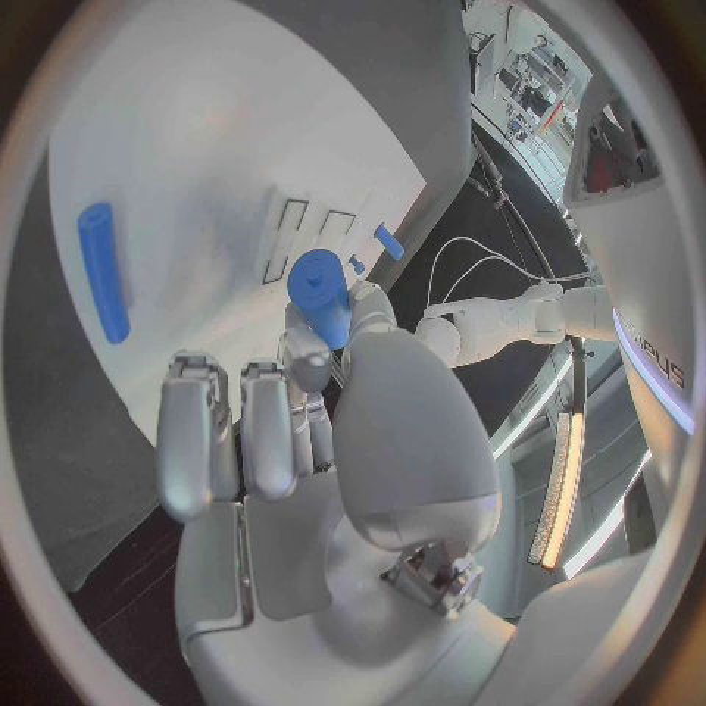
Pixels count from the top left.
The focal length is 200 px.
**Question:** How far away from the viewer does the spot at (416, 156) sit in m?
**Answer:** About 0.183 m

**Question:** Is the spot at (436, 163) nearer to the camera than the spot at (478, 374), or the other way round?
**Answer:** The spot at (436, 163)

**Question:** camera to the spot at (334, 183) distance pls
[m]
**Answer:** About 0.130 m

**Question:** Tell me the distance from the viewpoint to the spot at (247, 269). [m]
**Answer:** About 0.124 m

